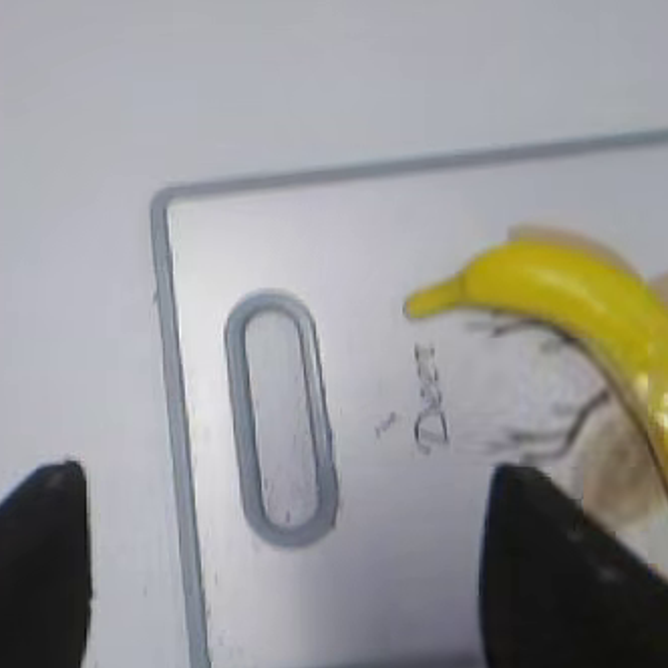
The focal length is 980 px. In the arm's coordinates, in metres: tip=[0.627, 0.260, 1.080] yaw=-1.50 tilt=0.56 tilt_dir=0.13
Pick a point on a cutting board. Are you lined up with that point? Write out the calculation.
Cutting board: at (204, 570)
Going straight down, the gripper lands at: (300, 495)
Gap right in the image ≈ -0.041 m
Gap up in the image ≈ -0.031 m
Image right, in the arm's axes = (cos(yaw), sin(yaw)) = (cos(-1.50), sin(-1.50)) = (0.071, -0.997)
Image up, in the arm's axes = (-sin(yaw), cos(yaw)) = (0.997, 0.071)
Move = gap right * image right + gap up * image up = -0.041 * (0.071, -0.997) + (-0.031) * (0.997, 0.071) = (-0.034, 0.039) m
Target = tip + move = (0.627, 0.260) + (-0.034, 0.039) = (0.593, 0.299) m
Length of the move = sqrt((-0.034)^2 + 0.039^2) = 0.052 m
Lined up (within 0.02 m)? 0.052 >= 0.02, so no
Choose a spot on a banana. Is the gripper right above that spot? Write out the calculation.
Banana: at (634, 389)
Going straight down, the gripper lands at: (300, 495)
Gap right in the image ≈ 0.132 m
Gap up in the image ≈ 0.044 m
Image right, in the arm's axes = (cos(yaw), sin(yaw)) = (cos(-1.50), sin(-1.50)) = (0.071, -0.997)
Image up, in the arm's axes = (-sin(yaw), cos(yaw)) = (0.997, 0.071)
Move = gap right * image right + gap up * image up = 0.132 * (0.071, -0.997) + 0.044 * (0.997, 0.071) = (0.053, -0.128) m
Target = tip + move = (0.627, 0.260) + (0.053, -0.128) = (0.680, 0.132) m
Length of the move = sqrt(0.053^2 + (-0.128)^2) = 0.139 m
Lined up (within 0.02 m)? 0.139 >= 0.02, so no
